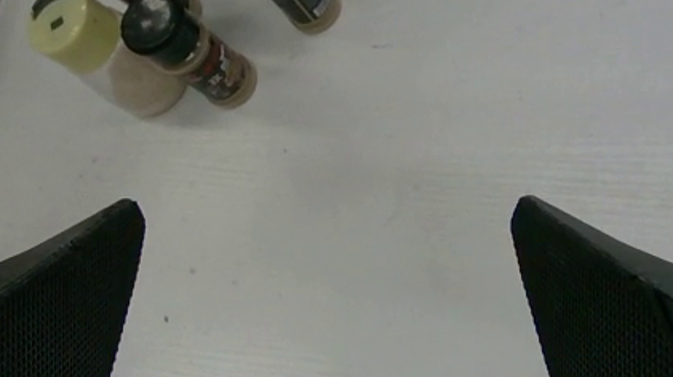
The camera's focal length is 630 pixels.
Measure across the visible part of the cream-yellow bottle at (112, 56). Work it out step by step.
Actual size ≈ 11.3 cm
Endpoints: (34, 3), (177, 100)
Size in the image = √((177 − 34)² + (100 − 3)²) = 173 px
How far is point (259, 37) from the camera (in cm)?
45.1
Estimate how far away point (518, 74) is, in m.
0.381
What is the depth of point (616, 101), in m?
0.358
